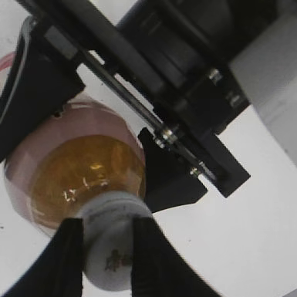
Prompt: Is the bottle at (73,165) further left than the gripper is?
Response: Yes.

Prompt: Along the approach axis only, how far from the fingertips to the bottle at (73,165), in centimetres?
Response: 2.0

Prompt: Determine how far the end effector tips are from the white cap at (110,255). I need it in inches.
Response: 0.4

